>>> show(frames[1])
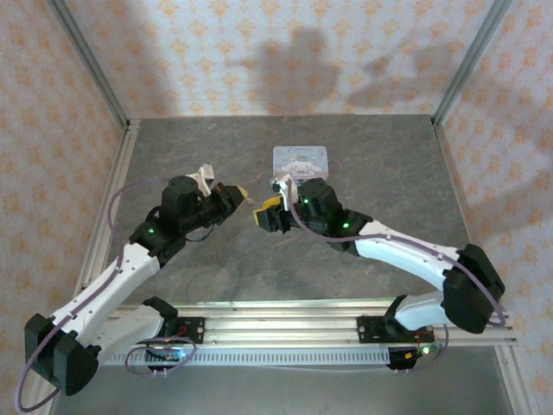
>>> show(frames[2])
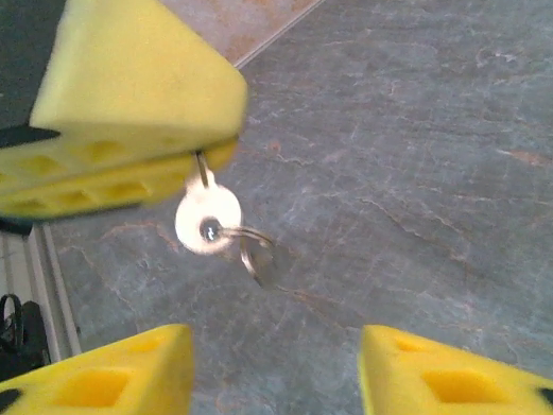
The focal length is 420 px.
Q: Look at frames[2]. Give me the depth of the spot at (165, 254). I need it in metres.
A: 0.424 metres.
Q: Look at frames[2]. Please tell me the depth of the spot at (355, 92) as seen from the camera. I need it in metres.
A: 0.449 metres.
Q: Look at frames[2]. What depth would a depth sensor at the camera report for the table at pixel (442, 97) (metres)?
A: 0.395 metres.
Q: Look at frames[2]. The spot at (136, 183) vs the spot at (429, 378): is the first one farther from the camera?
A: Yes.
